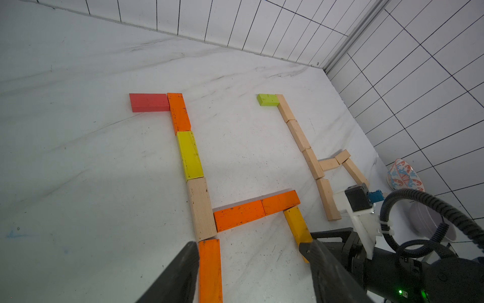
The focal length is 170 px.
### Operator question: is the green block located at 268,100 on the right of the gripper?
yes

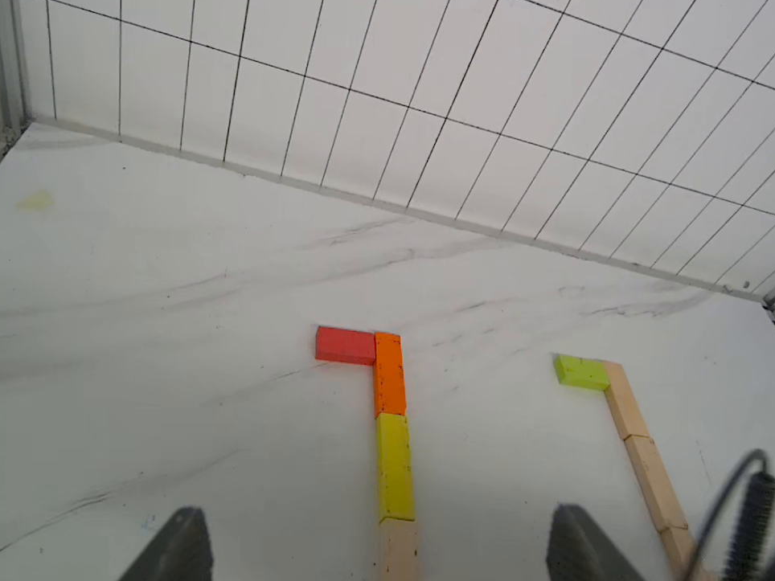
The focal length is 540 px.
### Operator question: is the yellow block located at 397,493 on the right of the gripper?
yes

